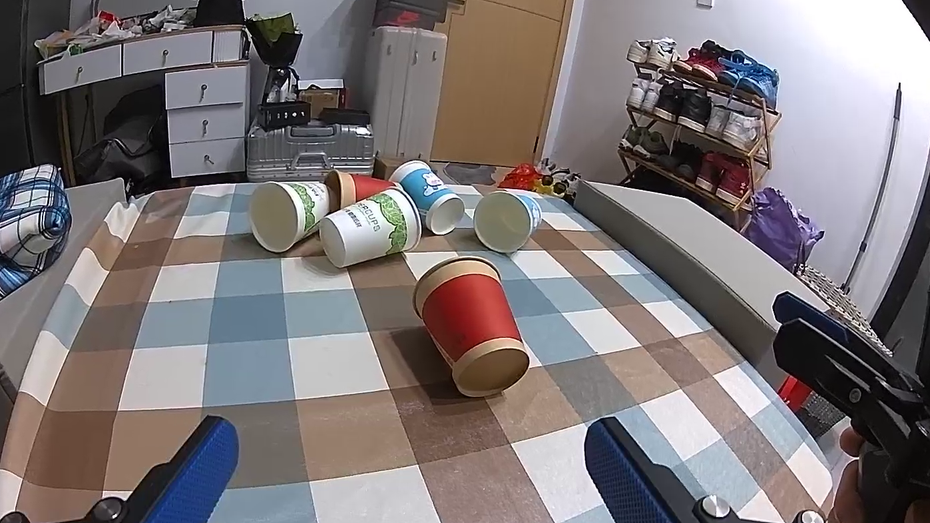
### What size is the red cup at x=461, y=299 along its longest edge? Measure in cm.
10.2 centimetres

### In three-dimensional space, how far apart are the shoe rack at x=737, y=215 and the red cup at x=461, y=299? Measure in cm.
143.6 centimetres

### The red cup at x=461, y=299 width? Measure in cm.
5.8 centimetres

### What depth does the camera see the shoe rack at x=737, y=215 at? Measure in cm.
109.9 centimetres

